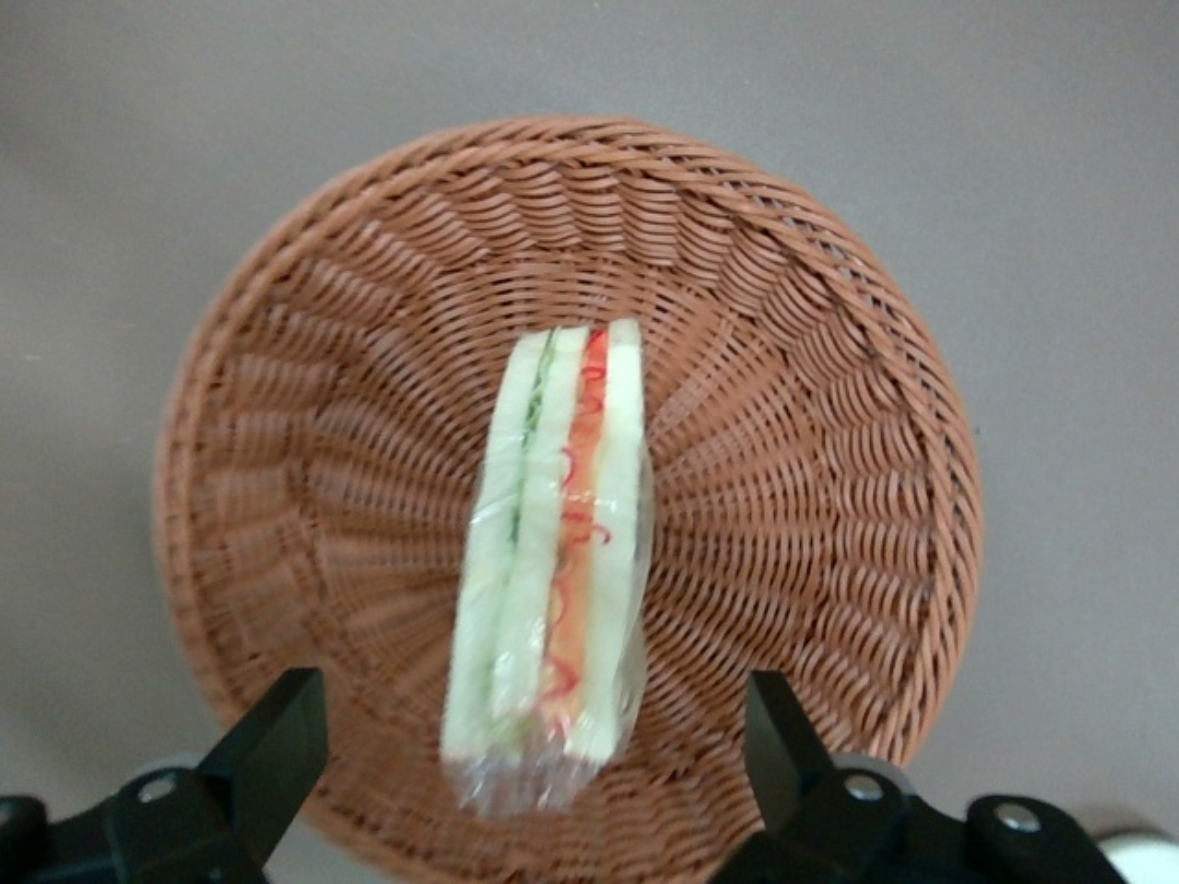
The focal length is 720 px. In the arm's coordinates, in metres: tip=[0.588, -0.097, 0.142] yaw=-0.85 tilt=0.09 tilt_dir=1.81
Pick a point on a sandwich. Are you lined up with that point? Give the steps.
Sandwich: at (553, 571)
Spot straight below the gripper: (556, 634)
Gap right in the image ≈ -0.002 m
Gap up in the image ≈ 0.014 m
Image right, in the arm's axes = (cos(yaw), sin(yaw)) = (cos(-0.85), sin(-0.85)) = (0.660, -0.751)
Image up, in the arm's axes = (-sin(yaw), cos(yaw)) = (0.751, 0.660)
Move = gap right · image right + gap up · image up = -0.002 · (0.660, -0.751) + 0.014 · (0.751, 0.660) = (0.009, 0.011) m
Target = tip + move = (0.588, -0.097) + (0.009, 0.011) = (0.597, -0.086) m
Distance to move = √(0.009² + 0.011²) = 0.014 m
Lined up (within 0.02 m)? 0.014 < 0.02, so yes
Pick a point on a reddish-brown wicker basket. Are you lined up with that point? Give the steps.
Reddish-brown wicker basket: at (829, 463)
Spot straight below the gripper: (556, 634)
Gap right in the image ≈ 0.094 m
Gap up in the image ≈ 0.032 m
Image right, in the arm's axes = (cos(yaw), sin(yaw)) = (cos(-0.85), sin(-0.85)) = (0.660, -0.751)
Image up, in the arm's axes = (-sin(yaw), cos(yaw)) = (0.751, 0.660)
Move = gap right · image right + gap up · image up = 0.094 · (0.660, -0.751) + 0.032 · (0.751, 0.660) = (0.086, -0.049) m
Target = tip + move = (0.588, -0.097) + (0.086, -0.049) = (0.674, -0.146) m
Distance to move = √(0.086² + (-0.049)²) = 0.099 m
Lined up (within 0.02 m)? 0.099 ≥ 0.02, so no
